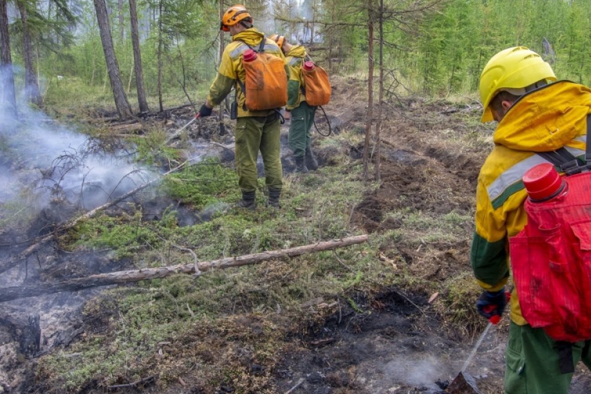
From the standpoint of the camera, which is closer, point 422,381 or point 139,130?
point 422,381

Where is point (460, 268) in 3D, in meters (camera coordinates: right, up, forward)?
(1.64, -0.71, 4.62)

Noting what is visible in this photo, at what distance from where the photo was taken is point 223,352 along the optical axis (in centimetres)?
363

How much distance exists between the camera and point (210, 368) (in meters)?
3.47

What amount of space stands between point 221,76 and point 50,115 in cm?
758

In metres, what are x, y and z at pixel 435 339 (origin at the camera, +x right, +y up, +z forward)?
(1.12, -1.14, 3.74)

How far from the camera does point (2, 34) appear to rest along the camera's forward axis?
36.8 ft

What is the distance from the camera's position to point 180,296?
437 centimetres

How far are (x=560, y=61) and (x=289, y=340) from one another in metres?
15.1

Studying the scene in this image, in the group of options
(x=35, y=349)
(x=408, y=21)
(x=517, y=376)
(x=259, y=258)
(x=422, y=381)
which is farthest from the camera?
(x=408, y=21)

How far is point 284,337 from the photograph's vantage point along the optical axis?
3.84 meters

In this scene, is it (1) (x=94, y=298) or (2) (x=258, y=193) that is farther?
(2) (x=258, y=193)

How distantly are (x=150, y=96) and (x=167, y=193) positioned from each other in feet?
46.2

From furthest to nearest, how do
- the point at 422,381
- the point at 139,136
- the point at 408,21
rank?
the point at 139,136
the point at 408,21
the point at 422,381

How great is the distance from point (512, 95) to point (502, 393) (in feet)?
6.62

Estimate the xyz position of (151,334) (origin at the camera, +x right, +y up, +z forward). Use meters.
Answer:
(-1.17, -1.11, 3.91)

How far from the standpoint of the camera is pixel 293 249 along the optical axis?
4.90 meters

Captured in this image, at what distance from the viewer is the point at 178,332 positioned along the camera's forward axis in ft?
12.8

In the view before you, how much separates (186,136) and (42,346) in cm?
675

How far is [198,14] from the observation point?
14.2 meters

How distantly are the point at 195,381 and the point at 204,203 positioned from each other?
3729 millimetres

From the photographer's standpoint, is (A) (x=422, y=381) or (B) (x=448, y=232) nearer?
(A) (x=422, y=381)

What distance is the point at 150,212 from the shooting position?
672cm
